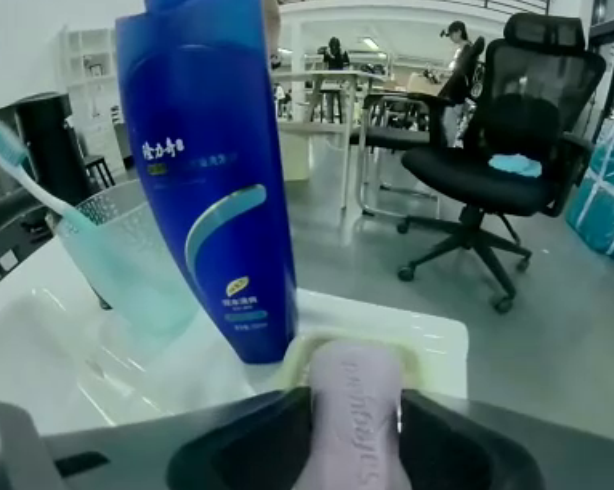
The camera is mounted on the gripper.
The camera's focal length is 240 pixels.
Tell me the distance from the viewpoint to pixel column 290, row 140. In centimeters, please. 172.9 cm
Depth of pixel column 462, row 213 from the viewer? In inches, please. 34.6 in
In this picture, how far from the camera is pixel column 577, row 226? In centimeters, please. 109.8 cm
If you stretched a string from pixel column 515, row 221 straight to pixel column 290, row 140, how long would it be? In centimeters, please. 167.9 cm
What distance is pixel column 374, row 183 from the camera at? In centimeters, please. 169.3 cm
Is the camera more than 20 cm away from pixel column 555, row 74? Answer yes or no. yes
